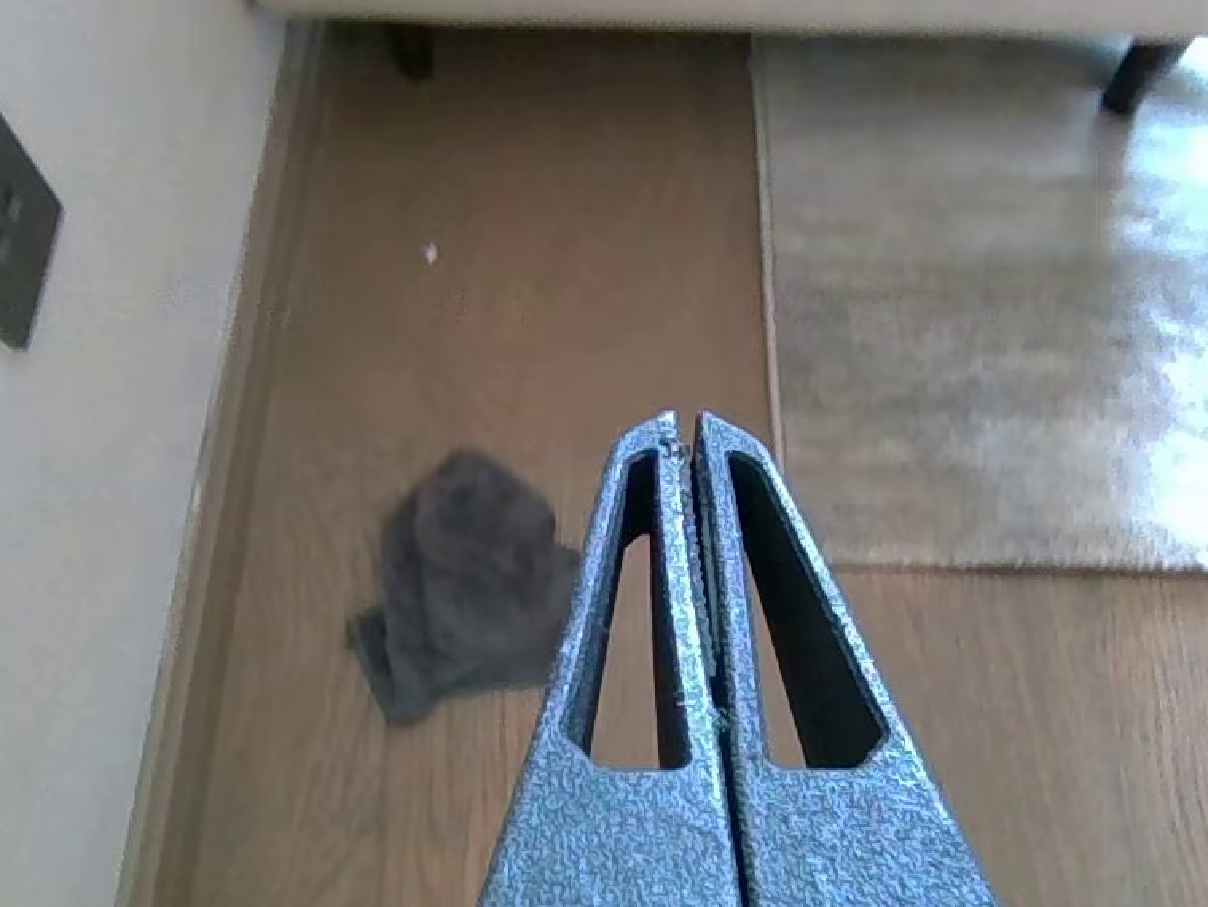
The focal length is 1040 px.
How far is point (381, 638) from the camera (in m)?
0.739
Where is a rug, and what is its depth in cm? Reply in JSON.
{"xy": [1202, 337], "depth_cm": 84.6}
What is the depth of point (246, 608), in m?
0.743
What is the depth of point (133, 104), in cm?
58.4
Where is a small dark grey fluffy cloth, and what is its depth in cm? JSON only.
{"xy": [478, 568], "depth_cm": 76.2}
